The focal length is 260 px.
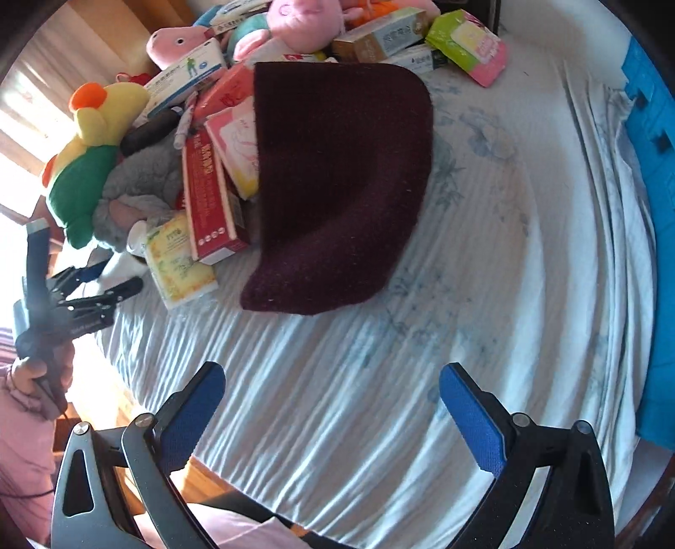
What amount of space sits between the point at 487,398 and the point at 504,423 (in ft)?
0.050

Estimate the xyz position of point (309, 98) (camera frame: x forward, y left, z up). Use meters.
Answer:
(0.154, 0.018, 0.140)

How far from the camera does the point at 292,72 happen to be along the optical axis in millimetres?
145

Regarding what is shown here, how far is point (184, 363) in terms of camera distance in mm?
208

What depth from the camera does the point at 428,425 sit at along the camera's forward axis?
0.154m

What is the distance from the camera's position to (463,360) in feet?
0.522

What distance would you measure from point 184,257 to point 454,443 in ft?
0.864

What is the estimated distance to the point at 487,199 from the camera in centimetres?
18.0

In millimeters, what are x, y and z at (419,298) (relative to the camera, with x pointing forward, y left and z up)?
(176, -61, -8)

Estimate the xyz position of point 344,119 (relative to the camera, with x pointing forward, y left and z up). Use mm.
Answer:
(155, -8, 119)

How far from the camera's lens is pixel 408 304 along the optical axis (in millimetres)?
177

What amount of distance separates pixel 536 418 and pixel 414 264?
15.7 centimetres

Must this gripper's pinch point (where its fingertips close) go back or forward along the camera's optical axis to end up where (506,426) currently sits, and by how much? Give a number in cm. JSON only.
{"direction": "back", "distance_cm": 6.9}

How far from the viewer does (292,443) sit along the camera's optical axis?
172 mm

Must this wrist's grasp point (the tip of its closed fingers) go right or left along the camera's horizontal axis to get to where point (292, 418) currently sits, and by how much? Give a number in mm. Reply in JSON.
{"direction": "left", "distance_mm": 32}

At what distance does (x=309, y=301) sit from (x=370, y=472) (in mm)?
134

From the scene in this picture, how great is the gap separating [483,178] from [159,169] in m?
0.305

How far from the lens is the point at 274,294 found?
155 mm

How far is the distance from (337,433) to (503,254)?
184mm

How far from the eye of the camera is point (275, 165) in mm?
165

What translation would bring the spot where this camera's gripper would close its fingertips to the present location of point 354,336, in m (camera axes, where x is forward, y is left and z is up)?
(0.051, -0.014, 0.002)

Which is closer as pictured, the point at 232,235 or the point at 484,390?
the point at 484,390

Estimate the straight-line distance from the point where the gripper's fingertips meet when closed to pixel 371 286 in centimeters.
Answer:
5.5
